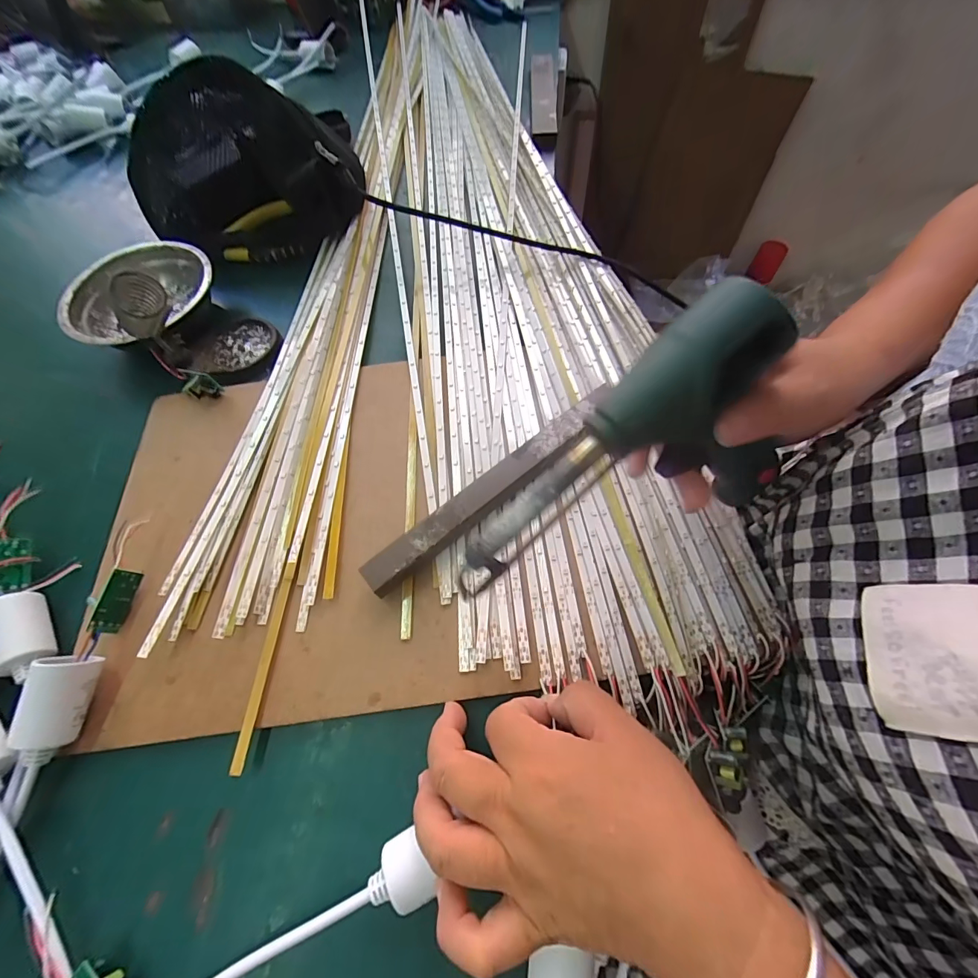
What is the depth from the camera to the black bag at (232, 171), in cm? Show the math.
Opposite edges: (126, 169), (364, 169)
Real size across the line of sight ≈ 22.1 cm
Apparent size = 364 − 126 = 238 px
Focal length ≈ 420 px
Depth = focal length × real size ÷ apparent size = 420 × 22.1 ÷ 238 = 39.0 cm
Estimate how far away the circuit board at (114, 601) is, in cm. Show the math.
Opposite edges: (126, 570), (102, 634)
Real size across the line of sight ≈ 4.3 cm
Apparent size = √((126 − 102)² + (634 − 570)²) = 68 px
Depth = focal length × real size ÷ apparent size = 420 × 4.3 ÷ 68 = 26.6 cm
